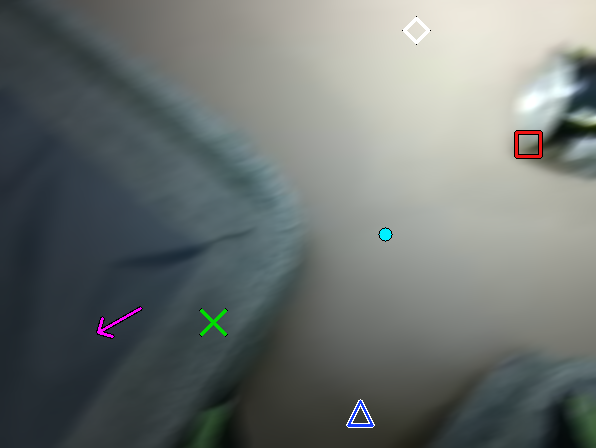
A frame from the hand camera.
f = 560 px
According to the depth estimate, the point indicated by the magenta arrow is 238 mm from the camera.
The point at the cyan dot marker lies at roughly 254 mm from the camera.
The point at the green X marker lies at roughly 230 mm from the camera.
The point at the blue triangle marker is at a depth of 238 mm.
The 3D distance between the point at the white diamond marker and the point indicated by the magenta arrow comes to 212 mm.
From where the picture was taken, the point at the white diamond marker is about 276 mm away.
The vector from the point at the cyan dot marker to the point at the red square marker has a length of 83 mm.
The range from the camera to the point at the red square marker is 254 mm.
